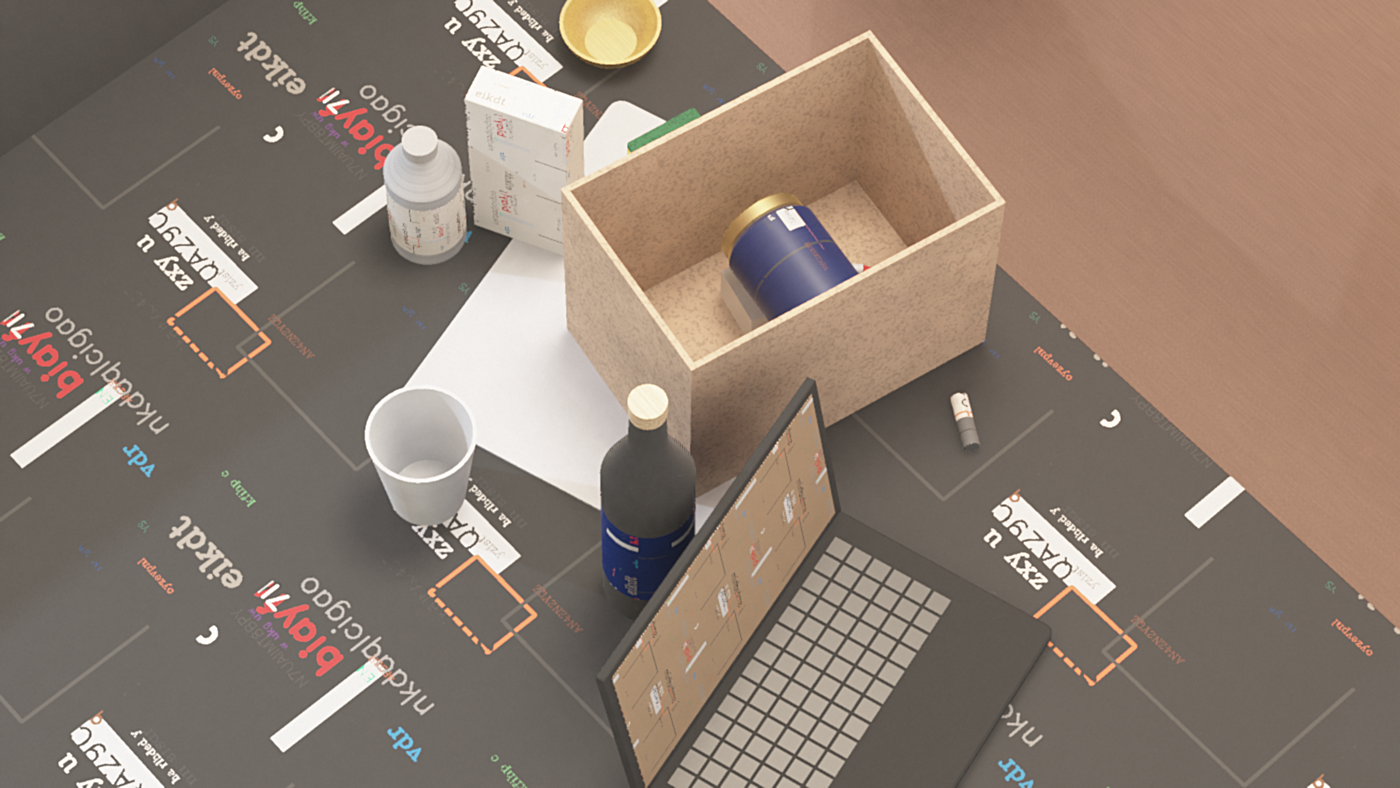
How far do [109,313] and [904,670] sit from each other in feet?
2.491

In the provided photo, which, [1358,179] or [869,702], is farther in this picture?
[1358,179]

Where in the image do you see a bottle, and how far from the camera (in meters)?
(425, 198), 3.114 meters

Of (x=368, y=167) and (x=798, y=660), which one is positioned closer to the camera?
(x=798, y=660)

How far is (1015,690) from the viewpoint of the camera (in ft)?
9.820

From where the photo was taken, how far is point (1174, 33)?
3.312 metres

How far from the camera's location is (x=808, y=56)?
3933 mm

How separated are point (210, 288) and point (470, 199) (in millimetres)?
241

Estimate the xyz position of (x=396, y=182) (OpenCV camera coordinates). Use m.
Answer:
(-0.257, -0.179, 3.116)

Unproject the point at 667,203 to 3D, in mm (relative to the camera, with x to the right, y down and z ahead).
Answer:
(-27, -160, 3085)

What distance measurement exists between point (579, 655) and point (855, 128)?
52.4 cm

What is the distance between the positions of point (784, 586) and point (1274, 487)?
84.3 cm

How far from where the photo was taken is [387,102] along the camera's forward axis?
129.40 inches

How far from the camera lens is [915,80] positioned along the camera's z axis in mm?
3770

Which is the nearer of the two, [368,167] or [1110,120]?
[368,167]

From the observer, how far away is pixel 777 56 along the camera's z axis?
3993mm

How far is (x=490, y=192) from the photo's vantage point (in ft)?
10.376

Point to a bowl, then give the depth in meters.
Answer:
(610, 30), 3.323 meters

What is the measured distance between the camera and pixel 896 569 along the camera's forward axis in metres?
3.046
